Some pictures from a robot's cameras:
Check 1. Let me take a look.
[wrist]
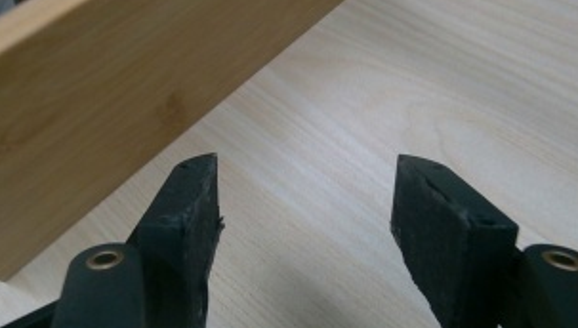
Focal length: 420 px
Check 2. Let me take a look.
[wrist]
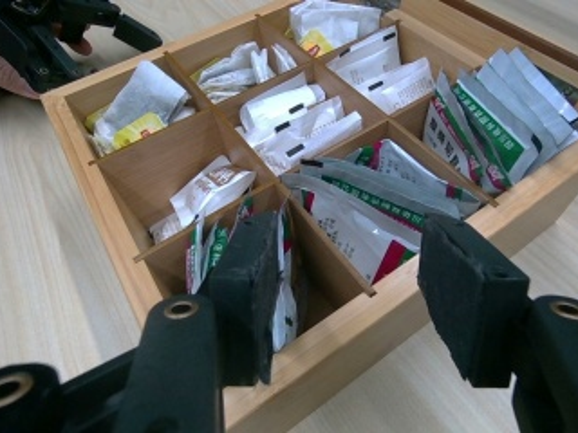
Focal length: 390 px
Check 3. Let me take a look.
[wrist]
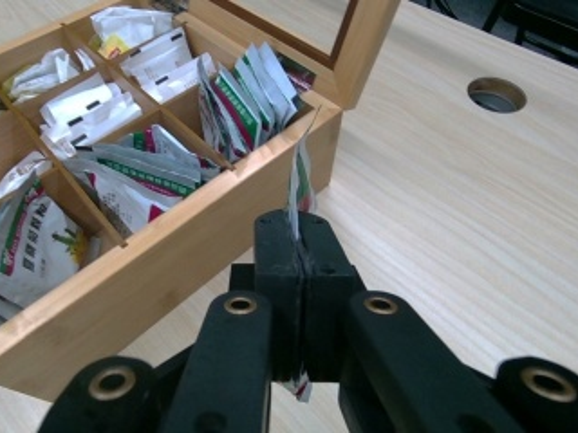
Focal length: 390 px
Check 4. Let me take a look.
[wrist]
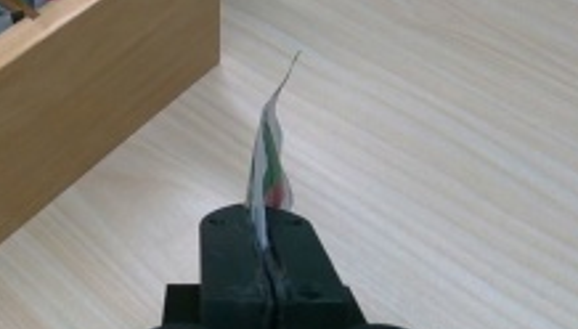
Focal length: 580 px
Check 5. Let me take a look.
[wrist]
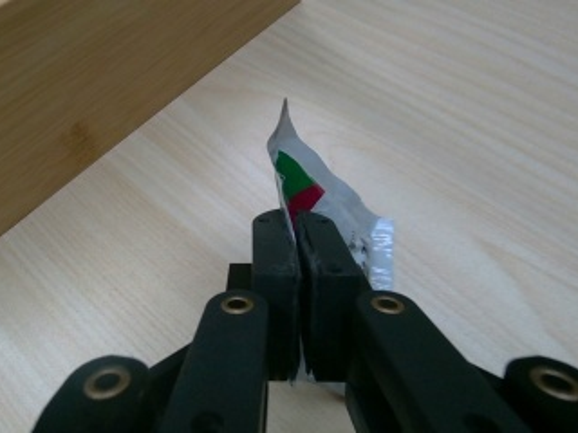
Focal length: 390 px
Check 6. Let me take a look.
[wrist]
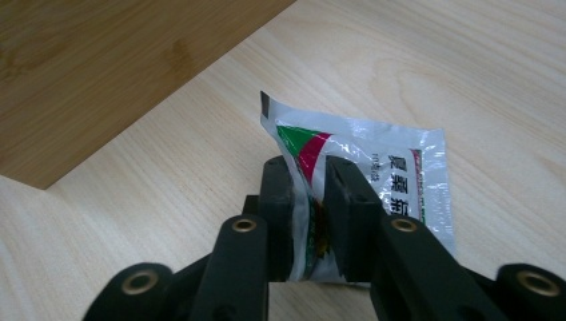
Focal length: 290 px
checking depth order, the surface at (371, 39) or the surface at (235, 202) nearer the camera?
surface at (235, 202)
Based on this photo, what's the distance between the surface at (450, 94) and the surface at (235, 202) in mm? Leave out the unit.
113
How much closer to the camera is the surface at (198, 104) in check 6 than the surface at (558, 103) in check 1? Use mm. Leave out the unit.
34
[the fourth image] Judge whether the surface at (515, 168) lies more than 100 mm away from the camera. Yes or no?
Yes.
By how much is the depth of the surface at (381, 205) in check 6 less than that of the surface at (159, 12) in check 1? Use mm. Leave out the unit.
54
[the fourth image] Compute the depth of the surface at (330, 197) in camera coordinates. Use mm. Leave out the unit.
242
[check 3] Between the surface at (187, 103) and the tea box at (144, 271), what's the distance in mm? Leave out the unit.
118
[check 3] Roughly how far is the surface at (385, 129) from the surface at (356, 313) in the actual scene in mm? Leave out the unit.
292
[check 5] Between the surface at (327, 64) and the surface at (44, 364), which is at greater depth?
surface at (327, 64)
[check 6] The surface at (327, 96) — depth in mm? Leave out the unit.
140
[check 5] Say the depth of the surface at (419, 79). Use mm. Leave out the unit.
196
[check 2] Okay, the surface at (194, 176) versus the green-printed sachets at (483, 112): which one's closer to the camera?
green-printed sachets at (483, 112)
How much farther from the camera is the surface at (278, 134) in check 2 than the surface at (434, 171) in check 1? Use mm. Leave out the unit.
125
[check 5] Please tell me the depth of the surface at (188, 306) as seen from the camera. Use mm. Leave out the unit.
141
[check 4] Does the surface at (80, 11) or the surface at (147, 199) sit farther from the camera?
surface at (147, 199)
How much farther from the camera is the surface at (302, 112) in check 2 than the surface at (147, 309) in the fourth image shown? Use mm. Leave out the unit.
31
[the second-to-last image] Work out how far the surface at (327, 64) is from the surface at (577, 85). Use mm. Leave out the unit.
117
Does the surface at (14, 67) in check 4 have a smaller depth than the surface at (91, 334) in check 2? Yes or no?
Yes.
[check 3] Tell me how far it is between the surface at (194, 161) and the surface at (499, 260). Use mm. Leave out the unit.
210
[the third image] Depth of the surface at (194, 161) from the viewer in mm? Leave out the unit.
220
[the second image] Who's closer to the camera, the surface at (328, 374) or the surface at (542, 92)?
surface at (328, 374)
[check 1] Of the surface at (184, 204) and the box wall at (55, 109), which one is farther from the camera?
box wall at (55, 109)
